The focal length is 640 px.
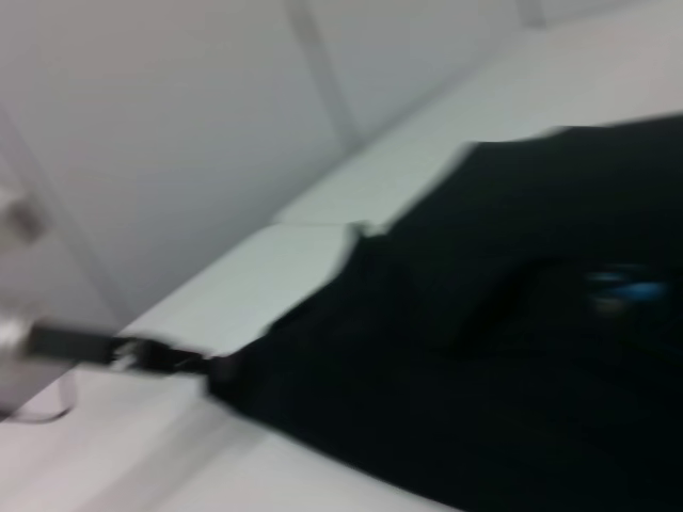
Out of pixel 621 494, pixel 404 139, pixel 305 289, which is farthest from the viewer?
pixel 404 139

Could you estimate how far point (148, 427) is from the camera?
526 millimetres

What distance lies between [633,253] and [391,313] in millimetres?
176

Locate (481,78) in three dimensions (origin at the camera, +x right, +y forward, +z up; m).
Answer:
(0.218, 1.062, 0.293)

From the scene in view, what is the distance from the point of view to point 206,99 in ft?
2.780

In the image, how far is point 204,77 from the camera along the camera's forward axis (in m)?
0.839

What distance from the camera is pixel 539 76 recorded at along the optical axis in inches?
36.57

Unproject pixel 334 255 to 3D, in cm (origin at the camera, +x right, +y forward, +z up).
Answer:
(-1.4, 66.7, 0.2)

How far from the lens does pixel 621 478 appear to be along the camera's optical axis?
0.288m

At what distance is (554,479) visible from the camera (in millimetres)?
305

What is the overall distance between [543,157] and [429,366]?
31.6 cm

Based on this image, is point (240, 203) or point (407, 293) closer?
point (407, 293)

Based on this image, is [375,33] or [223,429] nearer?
[223,429]

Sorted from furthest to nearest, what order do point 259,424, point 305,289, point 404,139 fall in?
1. point 404,139
2. point 305,289
3. point 259,424

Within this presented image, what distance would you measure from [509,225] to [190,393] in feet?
0.994

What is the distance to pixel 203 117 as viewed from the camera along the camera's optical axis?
851 millimetres

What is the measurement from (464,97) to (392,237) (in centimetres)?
46.0

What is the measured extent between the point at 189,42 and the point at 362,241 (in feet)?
1.222

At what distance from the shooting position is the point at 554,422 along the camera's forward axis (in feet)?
1.096

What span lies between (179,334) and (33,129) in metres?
0.314

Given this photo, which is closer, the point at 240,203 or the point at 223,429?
the point at 223,429

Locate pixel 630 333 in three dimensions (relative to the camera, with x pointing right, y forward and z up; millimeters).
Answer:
(158, 366, -43)

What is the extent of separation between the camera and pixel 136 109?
808mm
